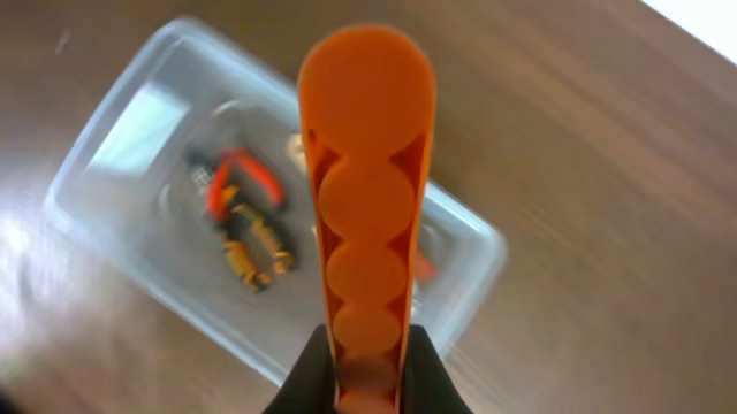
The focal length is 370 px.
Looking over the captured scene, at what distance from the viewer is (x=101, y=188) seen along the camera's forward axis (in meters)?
0.329

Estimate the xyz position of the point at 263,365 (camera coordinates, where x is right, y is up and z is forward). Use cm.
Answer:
(-10.1, -15.9, 36.9)

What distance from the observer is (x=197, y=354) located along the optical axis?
37.4 centimetres

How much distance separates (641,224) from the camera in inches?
14.06

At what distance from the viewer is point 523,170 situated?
0.367 metres

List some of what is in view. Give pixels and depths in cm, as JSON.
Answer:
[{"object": "container", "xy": [115, 173], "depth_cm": 33.2}]

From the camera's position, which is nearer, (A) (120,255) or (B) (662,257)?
(B) (662,257)

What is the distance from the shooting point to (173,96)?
33.3cm

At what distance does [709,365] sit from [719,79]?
27.3cm

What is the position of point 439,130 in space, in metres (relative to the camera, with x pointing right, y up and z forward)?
(0.074, 0.075, 0.374)

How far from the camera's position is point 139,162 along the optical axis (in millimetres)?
351

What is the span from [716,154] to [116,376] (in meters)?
0.633

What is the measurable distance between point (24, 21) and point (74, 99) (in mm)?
106

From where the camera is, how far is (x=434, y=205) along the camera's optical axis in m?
0.366

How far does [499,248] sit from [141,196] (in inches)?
14.24

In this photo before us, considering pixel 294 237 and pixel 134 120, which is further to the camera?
pixel 294 237

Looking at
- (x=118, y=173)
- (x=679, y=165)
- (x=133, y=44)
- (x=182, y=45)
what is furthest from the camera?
(x=133, y=44)

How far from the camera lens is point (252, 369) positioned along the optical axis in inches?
14.56
